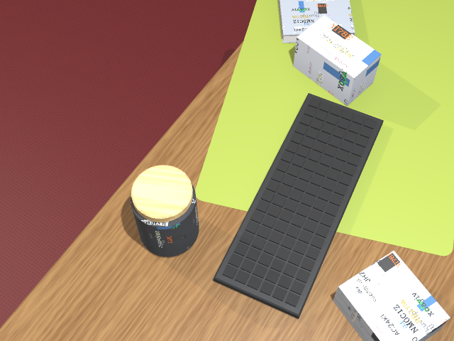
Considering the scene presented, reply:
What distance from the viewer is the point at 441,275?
94.9cm

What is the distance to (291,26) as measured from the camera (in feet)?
3.814

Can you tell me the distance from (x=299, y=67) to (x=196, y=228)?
357 millimetres

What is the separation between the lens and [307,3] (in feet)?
3.906

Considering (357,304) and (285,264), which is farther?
(285,264)

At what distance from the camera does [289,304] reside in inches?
35.99

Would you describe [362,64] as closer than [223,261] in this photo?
No

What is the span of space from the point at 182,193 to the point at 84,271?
20.2 cm

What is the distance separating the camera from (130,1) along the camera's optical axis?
241.3 cm

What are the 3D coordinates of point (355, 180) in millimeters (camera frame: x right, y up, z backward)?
(195, -16, -1012)

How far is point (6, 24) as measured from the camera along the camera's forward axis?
2.362m

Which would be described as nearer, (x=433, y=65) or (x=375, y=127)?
(x=375, y=127)

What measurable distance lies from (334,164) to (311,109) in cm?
10.7

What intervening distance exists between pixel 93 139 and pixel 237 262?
1268 mm

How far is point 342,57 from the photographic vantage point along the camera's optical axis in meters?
1.057

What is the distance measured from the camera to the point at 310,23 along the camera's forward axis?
1.166m

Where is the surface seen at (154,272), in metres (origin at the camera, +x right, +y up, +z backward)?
(-0.104, -0.146, -0.955)
